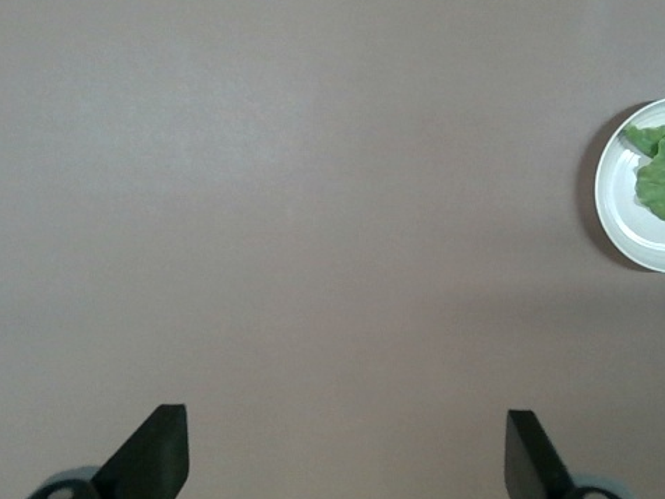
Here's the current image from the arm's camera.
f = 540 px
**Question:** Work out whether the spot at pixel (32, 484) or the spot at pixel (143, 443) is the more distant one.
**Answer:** spot at pixel (32, 484)

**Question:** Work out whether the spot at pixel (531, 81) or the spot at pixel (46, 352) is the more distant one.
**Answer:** spot at pixel (46, 352)

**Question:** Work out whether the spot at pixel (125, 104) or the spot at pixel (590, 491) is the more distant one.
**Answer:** spot at pixel (125, 104)

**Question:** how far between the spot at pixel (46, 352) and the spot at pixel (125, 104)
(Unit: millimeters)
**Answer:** 312

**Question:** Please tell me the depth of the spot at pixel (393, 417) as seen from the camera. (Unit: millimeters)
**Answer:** 656

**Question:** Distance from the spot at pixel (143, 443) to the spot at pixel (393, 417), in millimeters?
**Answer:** 556

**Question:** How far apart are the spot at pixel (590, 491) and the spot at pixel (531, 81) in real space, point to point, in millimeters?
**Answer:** 562

